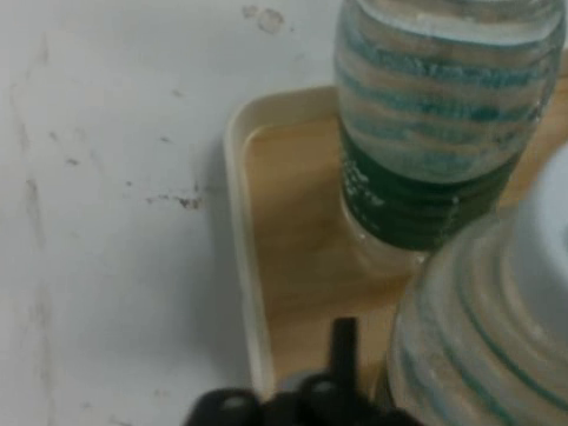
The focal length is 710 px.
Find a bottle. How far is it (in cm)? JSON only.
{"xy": [450, 35], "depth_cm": 15.9}
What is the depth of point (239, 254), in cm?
28.8
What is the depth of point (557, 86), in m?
0.325
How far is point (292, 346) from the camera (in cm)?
28.1
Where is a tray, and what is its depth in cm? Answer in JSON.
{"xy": [303, 274], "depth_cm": 29.0}
